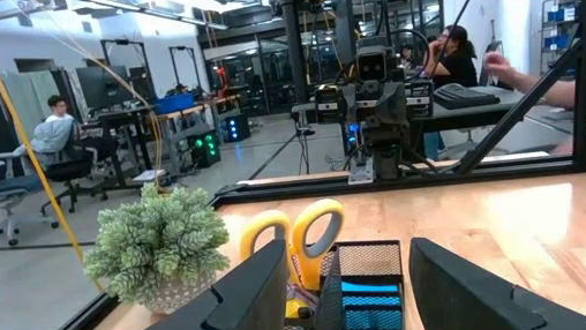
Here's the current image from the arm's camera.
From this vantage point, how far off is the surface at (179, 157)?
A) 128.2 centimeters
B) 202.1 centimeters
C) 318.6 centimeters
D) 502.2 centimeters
D
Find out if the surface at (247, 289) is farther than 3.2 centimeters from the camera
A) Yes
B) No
A
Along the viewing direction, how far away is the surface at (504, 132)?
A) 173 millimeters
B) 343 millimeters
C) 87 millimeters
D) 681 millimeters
D
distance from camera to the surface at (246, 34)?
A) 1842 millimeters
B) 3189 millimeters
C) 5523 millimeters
C
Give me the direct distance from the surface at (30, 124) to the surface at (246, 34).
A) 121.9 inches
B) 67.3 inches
A
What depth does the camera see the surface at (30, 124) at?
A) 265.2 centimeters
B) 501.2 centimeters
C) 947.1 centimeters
B
